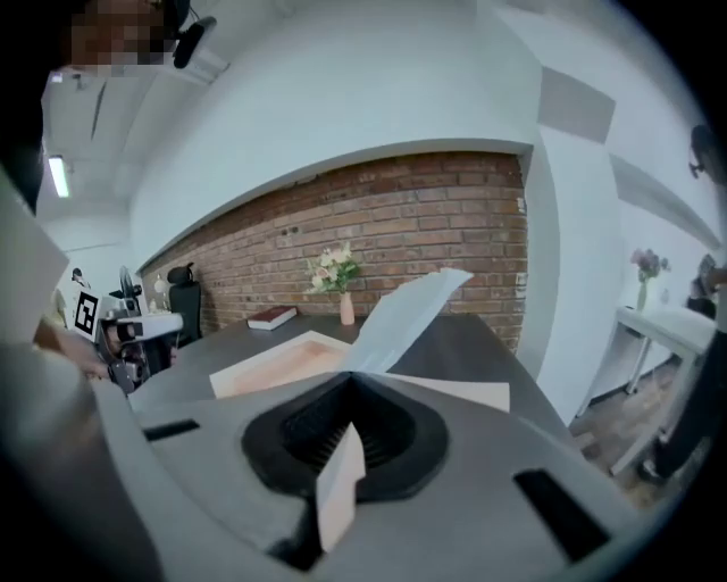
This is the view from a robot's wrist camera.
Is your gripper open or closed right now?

I can't tell for certain, because the jaws aren't clearly visible from this angle.

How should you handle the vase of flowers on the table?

I should grip the vase gently around its body and keep it upright so it doesn't tip or damage the flowers.

Identify the one closer to the camera: the point at column 333, row 141 or the point at column 278, row 362. Tell me briefly.

Looks like the point at column 278, row 362.

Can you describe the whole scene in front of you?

I'm looking over a dark table in a bright room with white walls and a brick section behind it. On the table are a vase of flowers, a book, a shallow light-coloured tray or box and a thin pale-blue sheet standing up near my gripper. Off to the sides there are an office chair, some equipment and a white table with another vase.

